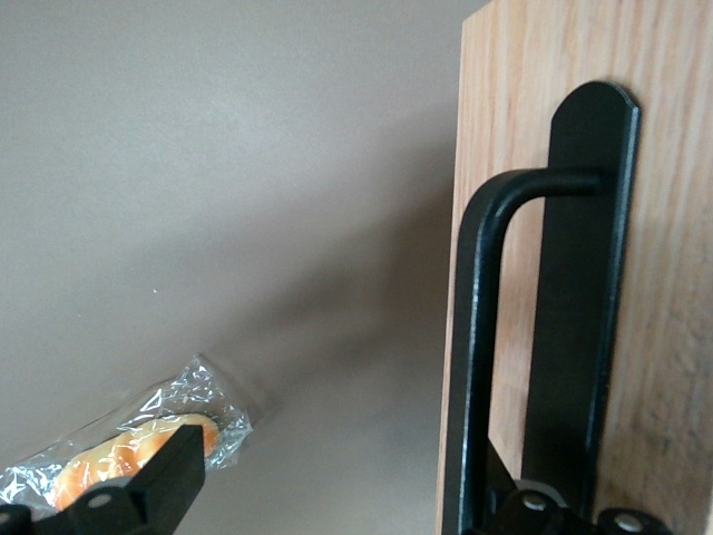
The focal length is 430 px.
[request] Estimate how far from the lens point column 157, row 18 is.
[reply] Roughly 29.4 cm.
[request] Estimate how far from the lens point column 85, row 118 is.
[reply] Roughly 29.9 cm.
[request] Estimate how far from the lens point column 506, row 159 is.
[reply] Roughly 14.3 cm.
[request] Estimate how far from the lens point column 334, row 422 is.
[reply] Roughly 38.7 cm.
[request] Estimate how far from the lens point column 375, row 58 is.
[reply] Roughly 32.7 cm.
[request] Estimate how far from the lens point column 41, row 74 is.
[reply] Roughly 28.9 cm.
